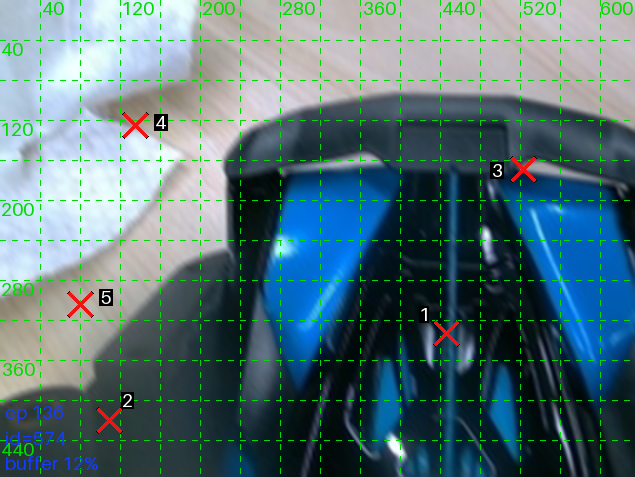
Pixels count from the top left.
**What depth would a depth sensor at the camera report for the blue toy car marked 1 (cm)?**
7 cm

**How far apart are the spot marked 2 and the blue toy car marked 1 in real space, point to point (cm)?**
4 cm

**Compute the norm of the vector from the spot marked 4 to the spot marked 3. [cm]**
10 cm

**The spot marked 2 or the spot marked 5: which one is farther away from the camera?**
the spot marked 5

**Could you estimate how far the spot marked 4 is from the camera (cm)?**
14 cm

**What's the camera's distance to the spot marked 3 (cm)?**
7 cm

